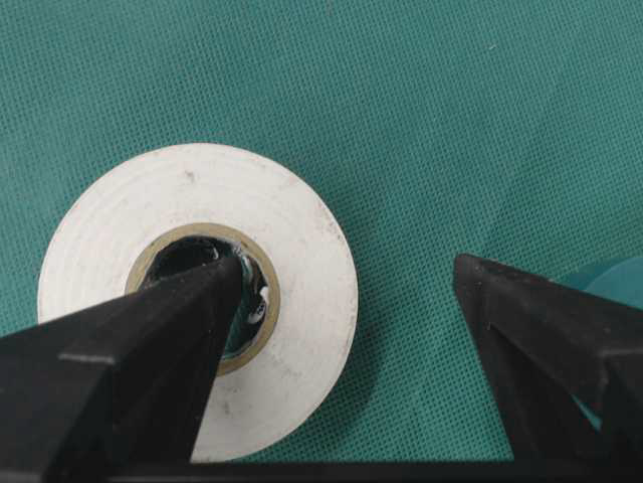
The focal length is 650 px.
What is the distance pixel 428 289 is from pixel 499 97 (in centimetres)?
6.0

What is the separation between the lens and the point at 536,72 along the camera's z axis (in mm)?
193

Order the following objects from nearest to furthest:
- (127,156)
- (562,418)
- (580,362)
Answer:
1. (580,362)
2. (562,418)
3. (127,156)

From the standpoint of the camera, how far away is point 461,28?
0.191 m

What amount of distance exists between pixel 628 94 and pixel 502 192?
2.02 inches

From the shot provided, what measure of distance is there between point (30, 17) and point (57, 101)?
0.024 meters

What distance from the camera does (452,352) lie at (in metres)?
0.182

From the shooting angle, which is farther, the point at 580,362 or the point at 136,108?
the point at 136,108

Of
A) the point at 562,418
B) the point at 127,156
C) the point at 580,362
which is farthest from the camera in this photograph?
the point at 127,156

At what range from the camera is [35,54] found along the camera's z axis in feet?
0.577

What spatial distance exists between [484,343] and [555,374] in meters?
0.035

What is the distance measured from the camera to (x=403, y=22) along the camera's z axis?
0.622ft

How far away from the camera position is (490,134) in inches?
7.47

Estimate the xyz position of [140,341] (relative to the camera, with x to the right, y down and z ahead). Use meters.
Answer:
(-0.027, 0.014, 0.098)

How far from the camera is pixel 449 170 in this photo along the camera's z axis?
0.187 meters

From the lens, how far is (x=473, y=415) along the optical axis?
0.182 metres

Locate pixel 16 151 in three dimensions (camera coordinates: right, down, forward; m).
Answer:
(-0.080, -0.026, 0.173)

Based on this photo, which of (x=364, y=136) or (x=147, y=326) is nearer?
(x=147, y=326)

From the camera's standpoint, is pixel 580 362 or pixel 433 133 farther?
pixel 433 133

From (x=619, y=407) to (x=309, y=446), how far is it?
0.107 metres

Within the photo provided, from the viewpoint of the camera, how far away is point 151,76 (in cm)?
17.9

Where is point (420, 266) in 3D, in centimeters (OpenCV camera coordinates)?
(2.9, 0.4, 18.3)

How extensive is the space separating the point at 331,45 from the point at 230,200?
6.7 cm
